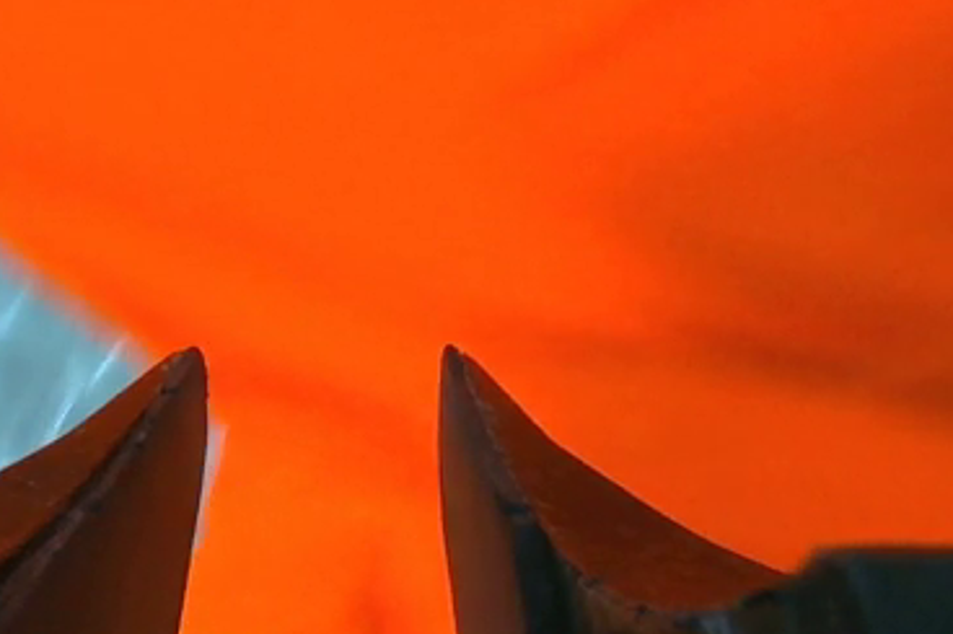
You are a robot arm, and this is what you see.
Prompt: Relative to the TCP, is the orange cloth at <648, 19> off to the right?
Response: Yes.

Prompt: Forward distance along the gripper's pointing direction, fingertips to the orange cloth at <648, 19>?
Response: About 72 mm, forward only.

